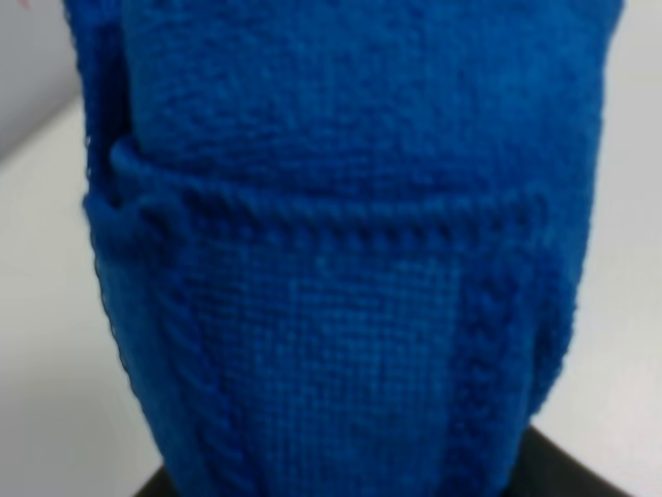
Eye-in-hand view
<question>Judging by depth only, is the point at x=648, y=181 nearer to the viewer than the point at x=658, y=384? Answer in JSON.</question>
<answer>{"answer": false}</answer>
<question>is the point at x=645, y=340 further away than 52 cm from cam
Answer in JSON.</question>
<answer>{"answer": false}</answer>
<question>Quick one: depth of the point at x=46, y=362 (centimetres)? Answer in JSON.</question>
<answer>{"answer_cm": 24.8}</answer>
<question>What's the spatial distance between the point at x=77, y=359 and the point at x=645, y=340 (centimetres)? Answer in JSON.</question>
<answer>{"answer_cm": 22.9}</answer>
